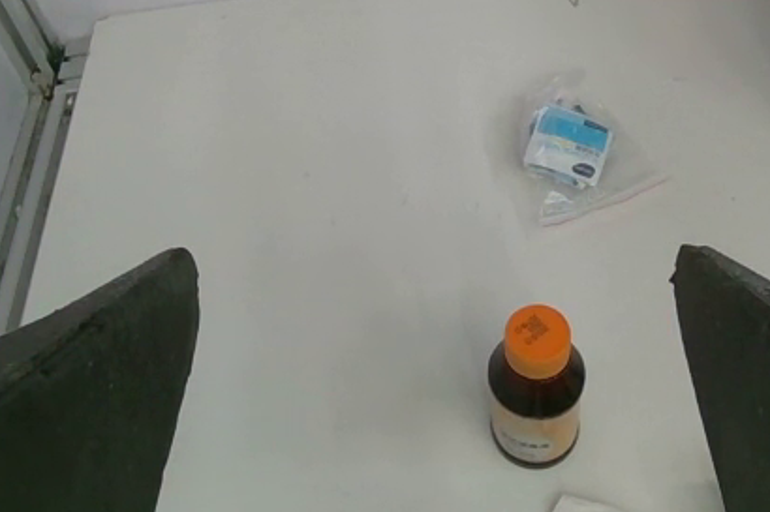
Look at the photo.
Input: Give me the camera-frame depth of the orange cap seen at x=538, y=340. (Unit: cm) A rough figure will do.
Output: 34 cm
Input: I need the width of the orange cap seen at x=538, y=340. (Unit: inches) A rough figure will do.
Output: 1 in
